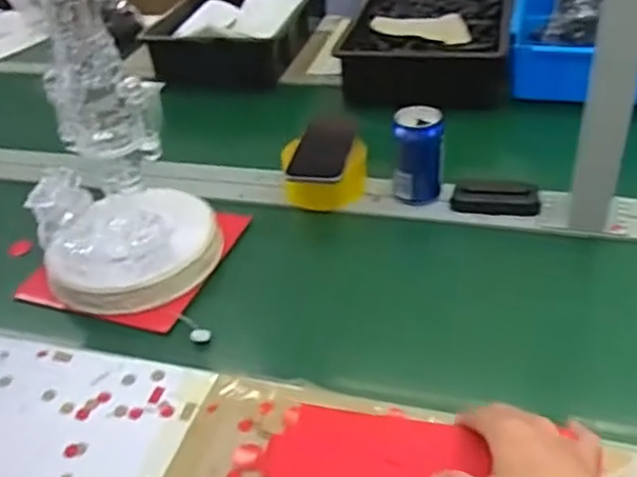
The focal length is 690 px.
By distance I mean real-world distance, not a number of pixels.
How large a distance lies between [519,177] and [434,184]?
36.7 cm

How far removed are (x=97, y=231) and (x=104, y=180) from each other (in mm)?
60

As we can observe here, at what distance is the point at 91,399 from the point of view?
2.258ft

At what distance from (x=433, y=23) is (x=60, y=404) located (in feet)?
2.91

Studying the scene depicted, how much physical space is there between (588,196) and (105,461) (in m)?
0.61

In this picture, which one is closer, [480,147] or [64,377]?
[64,377]

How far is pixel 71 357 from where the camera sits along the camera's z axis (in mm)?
738

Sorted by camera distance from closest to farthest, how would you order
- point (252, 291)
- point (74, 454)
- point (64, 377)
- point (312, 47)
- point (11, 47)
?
point (74, 454), point (64, 377), point (252, 291), point (312, 47), point (11, 47)

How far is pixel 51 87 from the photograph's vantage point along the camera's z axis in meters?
0.76

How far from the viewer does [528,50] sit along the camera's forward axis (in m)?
1.06

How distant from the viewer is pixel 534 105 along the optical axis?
3.666 ft

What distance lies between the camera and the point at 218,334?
2.858 ft

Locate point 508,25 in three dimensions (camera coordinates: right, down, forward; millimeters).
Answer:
(306, -345, 1128)

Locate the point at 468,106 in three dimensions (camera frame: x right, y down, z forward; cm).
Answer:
(24.8, -21.9, 115.6)

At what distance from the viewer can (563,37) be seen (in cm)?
108.8

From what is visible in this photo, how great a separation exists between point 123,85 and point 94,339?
1.089ft

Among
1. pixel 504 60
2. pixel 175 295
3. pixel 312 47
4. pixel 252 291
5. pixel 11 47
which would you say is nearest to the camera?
pixel 175 295

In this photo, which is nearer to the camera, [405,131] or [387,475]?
[387,475]

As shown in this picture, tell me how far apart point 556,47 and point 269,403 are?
714 mm

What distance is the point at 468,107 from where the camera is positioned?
1162 millimetres

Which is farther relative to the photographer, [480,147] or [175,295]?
[480,147]

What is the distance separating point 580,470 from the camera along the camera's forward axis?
407 mm

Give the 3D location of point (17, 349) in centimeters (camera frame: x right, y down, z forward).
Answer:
(-33.2, 12.2, 74.9)
